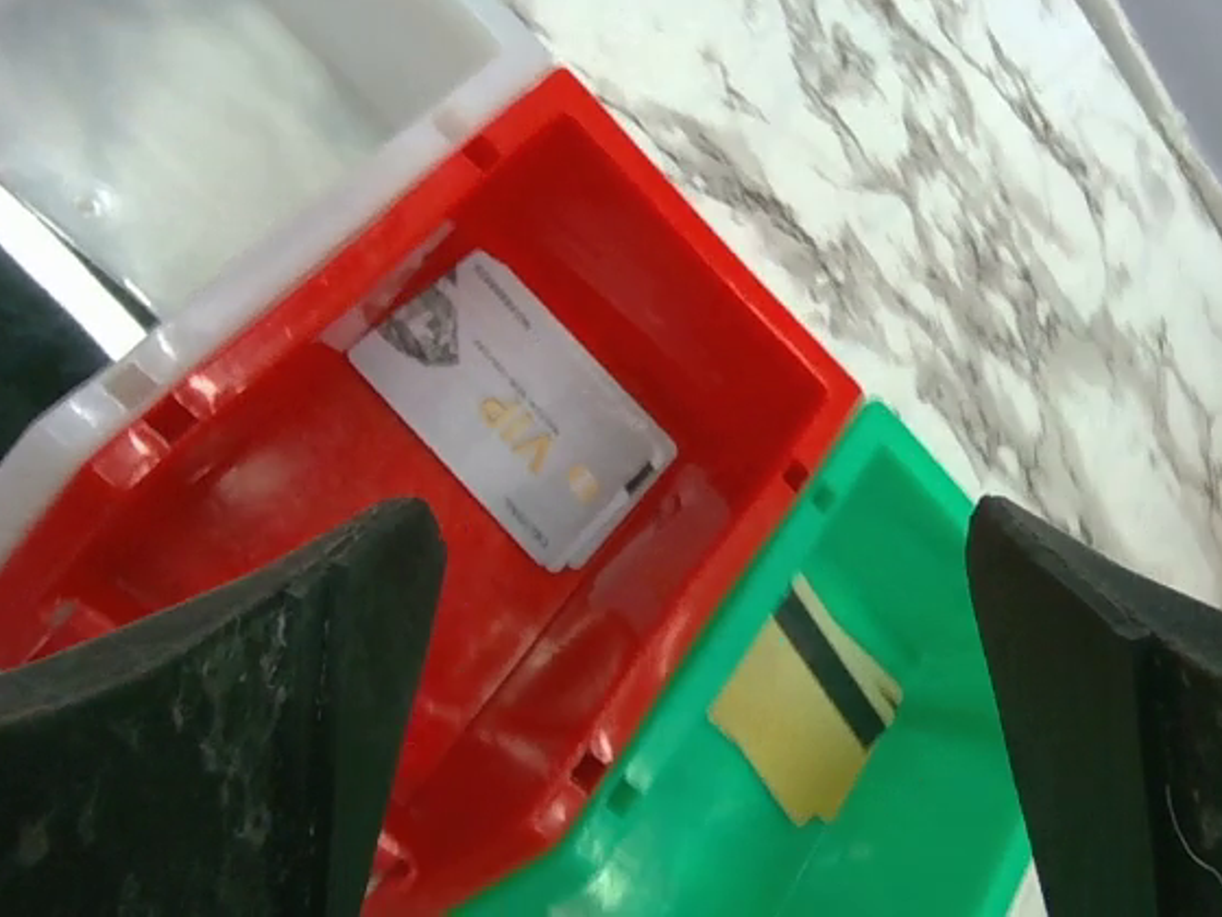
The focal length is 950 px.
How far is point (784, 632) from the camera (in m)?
0.322
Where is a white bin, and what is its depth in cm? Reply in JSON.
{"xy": [204, 44], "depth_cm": 27.1}
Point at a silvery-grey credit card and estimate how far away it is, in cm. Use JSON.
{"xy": [472, 361], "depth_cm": 28.8}
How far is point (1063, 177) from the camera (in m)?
0.443
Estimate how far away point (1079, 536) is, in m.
0.405
